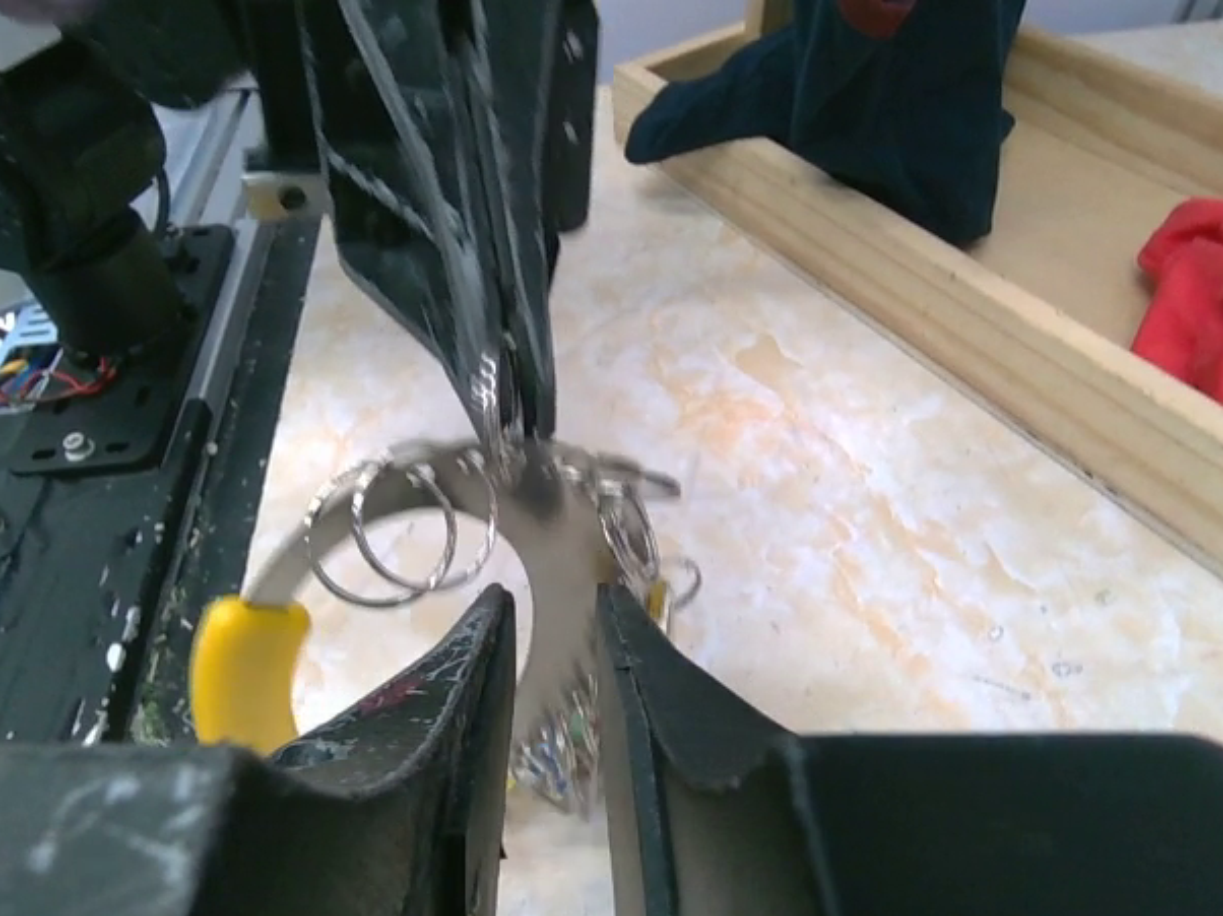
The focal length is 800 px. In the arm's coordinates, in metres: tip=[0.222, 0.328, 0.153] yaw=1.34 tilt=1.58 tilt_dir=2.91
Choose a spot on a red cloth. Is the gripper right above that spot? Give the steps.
Red cloth: pixel (1183, 336)
Spot straight below the gripper: (566, 663)
Error right in the picture ≈ 0.264 m
Error up in the picture ≈ 0.197 m
Picture right, in the arm's axes = (cos(yaw), sin(yaw)) = (cos(1.34), sin(1.34)) = (0.229, 0.973)
Picture up, in the arm's axes = (-sin(yaw), cos(yaw)) = (-0.973, 0.229)
Move = error right × picture right + error up × picture up = 0.264 × (0.229, 0.973) + 0.197 × (-0.973, 0.229) = (-0.131, 0.302) m
Target = tip + move = (0.222, 0.328) + (-0.131, 0.302) = (0.091, 0.630) m
Distance to move = √((-0.131)² + 0.302²) = 0.329 m
Lined up (within 0.02 m)? 0.329 ≥ 0.02, so no
